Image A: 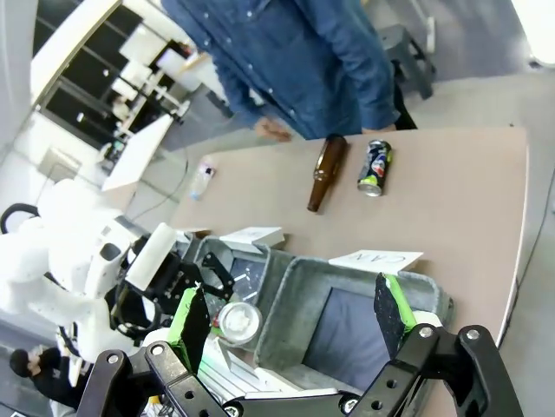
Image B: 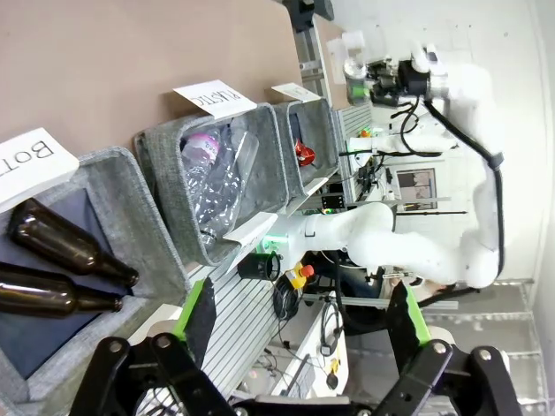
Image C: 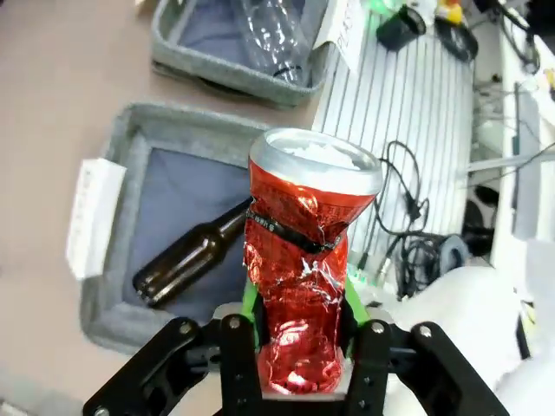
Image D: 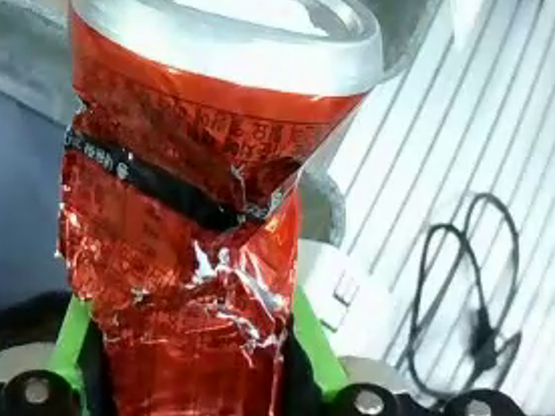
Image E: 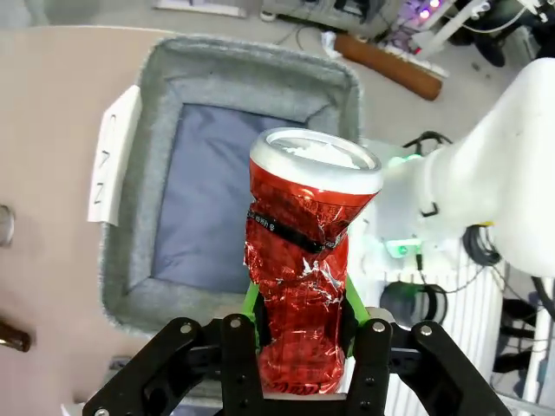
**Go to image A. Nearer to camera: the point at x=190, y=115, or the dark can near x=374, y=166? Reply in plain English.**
The dark can near x=374, y=166 is closer.

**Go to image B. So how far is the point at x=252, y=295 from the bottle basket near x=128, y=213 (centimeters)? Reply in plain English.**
About 65 centimetres apart.

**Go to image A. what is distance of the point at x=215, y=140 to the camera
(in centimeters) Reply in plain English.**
373 centimetres from the camera.

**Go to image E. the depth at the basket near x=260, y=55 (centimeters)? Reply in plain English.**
Maybe 30 centimetres.

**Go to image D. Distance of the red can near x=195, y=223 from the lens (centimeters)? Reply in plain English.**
Looks like 12 centimetres.

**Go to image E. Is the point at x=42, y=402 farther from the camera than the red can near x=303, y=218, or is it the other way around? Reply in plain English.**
The point at x=42, y=402 is more distant.

